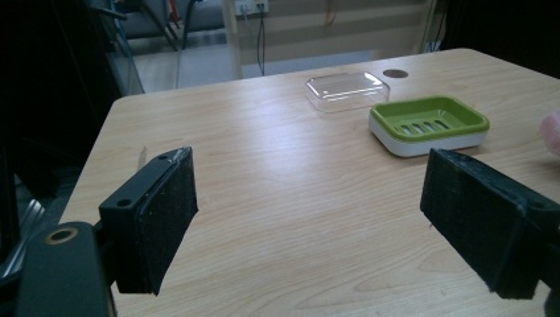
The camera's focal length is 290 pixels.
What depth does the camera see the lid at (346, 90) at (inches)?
18.5 in
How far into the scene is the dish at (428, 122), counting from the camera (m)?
0.392 m
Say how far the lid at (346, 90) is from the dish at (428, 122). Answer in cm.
13.8 cm
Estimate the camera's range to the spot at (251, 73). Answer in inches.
62.9 in
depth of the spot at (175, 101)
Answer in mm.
529 mm
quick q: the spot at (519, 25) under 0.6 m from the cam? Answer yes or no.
no
